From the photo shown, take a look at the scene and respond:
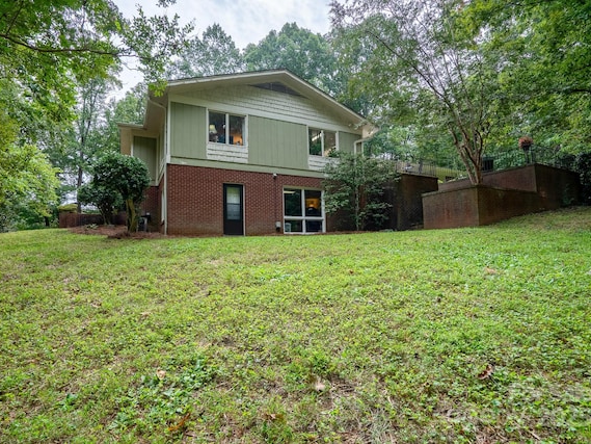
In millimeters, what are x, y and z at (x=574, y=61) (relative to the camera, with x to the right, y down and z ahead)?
(5861, -3363, 7026)

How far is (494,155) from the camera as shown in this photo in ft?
41.3

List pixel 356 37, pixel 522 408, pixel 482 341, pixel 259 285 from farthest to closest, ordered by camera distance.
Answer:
pixel 356 37, pixel 259 285, pixel 482 341, pixel 522 408

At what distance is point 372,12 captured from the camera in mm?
9207

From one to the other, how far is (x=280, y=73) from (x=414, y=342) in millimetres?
11345

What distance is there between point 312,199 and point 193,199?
4532mm

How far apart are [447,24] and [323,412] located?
10.1m

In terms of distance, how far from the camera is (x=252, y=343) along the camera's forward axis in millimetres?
2798

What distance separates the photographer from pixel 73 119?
707 cm

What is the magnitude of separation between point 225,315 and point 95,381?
1.25 metres

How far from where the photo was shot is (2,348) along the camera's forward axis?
2.82 meters

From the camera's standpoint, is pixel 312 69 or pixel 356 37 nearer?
pixel 356 37

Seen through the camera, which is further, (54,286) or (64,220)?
(64,220)

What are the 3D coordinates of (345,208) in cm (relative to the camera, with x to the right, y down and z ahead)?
(187, -51, 1231)

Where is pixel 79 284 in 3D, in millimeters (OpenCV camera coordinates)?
(-3100, 893, 4518)

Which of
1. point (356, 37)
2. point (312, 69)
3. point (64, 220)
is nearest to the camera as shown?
point (356, 37)

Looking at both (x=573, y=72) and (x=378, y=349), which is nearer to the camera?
(x=378, y=349)

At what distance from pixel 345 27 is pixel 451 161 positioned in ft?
48.6

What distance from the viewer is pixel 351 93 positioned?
10.4 m

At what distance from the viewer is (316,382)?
2.30m

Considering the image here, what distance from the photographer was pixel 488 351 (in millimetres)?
2495

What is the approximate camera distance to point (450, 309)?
128 inches

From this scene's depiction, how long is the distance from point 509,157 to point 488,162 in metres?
0.79
